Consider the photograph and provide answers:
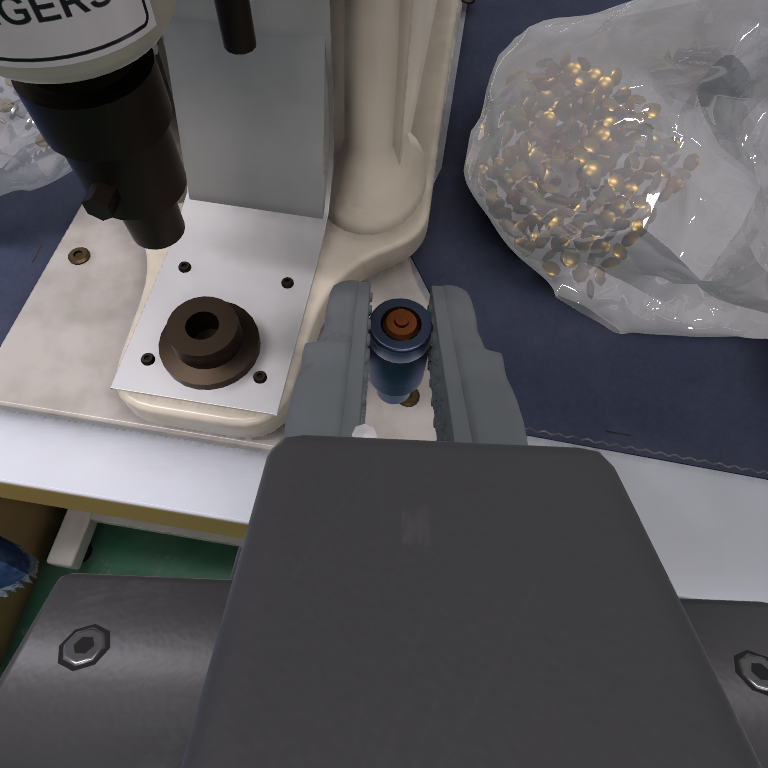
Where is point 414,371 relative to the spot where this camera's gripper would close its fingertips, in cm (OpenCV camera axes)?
(0.4, 1.8, -1.1)

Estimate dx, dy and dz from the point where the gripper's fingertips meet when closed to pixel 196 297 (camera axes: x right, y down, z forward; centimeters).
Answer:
(-7.5, -1.1, 4.8)

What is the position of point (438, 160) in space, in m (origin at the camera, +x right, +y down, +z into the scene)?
(0.029, -0.121, 0.307)

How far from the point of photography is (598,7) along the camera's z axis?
1.231ft

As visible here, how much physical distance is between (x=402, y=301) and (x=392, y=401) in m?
0.038

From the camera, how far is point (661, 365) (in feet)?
0.831

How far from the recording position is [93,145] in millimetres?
121

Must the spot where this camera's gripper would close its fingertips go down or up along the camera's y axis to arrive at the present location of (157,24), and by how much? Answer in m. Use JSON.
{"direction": "up", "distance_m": 0.044}

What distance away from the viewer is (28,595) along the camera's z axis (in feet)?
2.935

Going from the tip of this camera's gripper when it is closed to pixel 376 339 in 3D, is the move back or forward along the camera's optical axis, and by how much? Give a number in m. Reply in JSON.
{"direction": "back", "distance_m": 0.021}

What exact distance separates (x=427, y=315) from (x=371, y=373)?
0.025 meters

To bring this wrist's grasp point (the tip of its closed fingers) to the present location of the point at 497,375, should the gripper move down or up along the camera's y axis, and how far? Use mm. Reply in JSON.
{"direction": "down", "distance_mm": 20}

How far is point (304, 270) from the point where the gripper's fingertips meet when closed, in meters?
0.087

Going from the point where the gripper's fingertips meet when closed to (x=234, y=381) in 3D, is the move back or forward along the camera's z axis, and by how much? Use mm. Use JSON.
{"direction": "forward", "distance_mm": 48}

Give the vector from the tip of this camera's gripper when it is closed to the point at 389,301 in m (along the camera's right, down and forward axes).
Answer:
(-0.003, 0.000, -0.016)

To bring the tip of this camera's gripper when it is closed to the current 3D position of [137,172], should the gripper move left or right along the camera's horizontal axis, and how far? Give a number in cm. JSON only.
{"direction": "left", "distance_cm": 6.1}

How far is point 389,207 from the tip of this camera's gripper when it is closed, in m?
0.099

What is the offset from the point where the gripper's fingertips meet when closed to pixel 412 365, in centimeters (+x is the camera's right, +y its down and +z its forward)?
(0.3, 1.7, -1.5)

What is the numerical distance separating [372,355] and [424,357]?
1.4 centimetres

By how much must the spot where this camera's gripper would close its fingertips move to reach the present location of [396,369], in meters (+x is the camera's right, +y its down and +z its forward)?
(-0.001, 0.018, -0.014)
